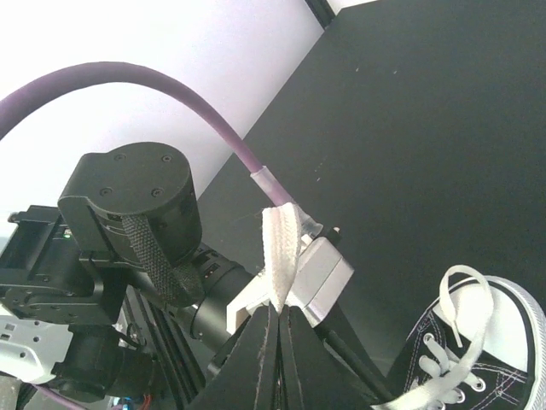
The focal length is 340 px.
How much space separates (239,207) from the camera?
0.590 m

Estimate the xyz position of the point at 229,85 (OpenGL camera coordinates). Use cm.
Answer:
(-8.9, 26.6, -73.6)

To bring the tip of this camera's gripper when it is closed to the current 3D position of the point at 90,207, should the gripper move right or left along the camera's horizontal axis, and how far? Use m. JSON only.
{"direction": "left", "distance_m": 0.098}

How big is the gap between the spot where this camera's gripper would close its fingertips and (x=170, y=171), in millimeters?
117

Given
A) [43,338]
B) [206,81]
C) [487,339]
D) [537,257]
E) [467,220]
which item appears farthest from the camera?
[206,81]

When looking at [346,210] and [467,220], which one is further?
[346,210]

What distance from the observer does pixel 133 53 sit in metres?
0.621

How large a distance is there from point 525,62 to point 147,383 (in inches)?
24.58

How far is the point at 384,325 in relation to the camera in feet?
1.056

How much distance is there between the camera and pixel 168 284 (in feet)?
0.675

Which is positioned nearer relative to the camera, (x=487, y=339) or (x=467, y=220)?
(x=487, y=339)

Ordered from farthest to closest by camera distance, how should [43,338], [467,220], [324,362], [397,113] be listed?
[397,113]
[43,338]
[467,220]
[324,362]

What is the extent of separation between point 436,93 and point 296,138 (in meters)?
0.232

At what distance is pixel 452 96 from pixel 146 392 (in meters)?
0.569

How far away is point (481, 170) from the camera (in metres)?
0.338

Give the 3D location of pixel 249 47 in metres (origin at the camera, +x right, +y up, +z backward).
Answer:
(-0.044, 0.348, -0.730)

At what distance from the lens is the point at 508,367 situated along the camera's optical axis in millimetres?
221

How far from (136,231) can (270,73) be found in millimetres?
688

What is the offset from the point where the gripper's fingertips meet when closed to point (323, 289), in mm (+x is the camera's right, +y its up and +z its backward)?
(21, -4, -54)

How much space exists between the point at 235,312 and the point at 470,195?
0.900 ft

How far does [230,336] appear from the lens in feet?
0.608

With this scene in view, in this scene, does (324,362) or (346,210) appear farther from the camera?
(346,210)

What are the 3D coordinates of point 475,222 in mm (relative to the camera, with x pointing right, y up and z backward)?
(197, -16, -316)

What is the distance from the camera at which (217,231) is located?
0.596 m

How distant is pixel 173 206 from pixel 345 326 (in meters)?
0.124

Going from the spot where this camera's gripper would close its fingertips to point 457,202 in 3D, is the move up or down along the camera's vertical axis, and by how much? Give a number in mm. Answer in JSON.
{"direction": "up", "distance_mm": 37}

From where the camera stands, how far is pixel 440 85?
1.415 feet
